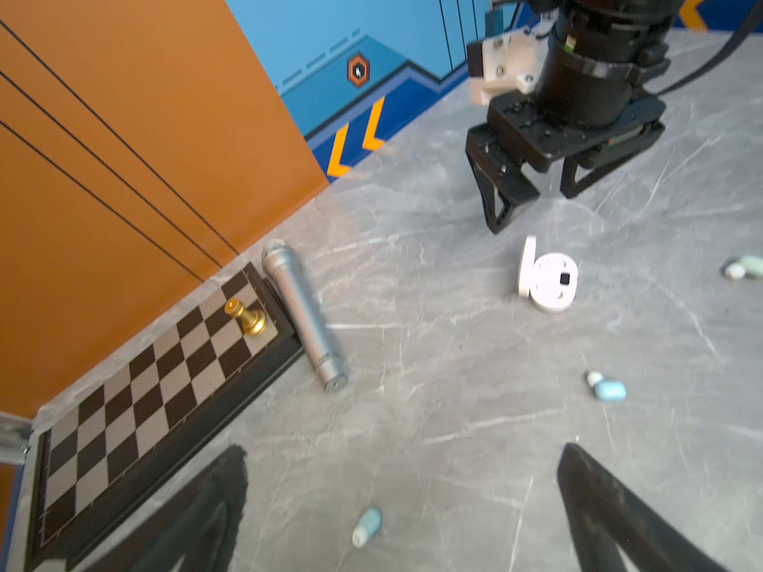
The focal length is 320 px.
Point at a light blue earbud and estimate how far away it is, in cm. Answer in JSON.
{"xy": [608, 390], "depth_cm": 25.3}
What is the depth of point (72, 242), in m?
0.43
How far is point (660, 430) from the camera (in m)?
0.24
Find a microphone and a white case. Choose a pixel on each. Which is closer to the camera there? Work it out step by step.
Microphone: at (303, 317), depth ≈ 37.4 cm
White case: at (550, 290), depth ≈ 30.3 cm
Comparison: 30.3 < 37.4
Closer: white case
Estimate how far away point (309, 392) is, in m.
0.35
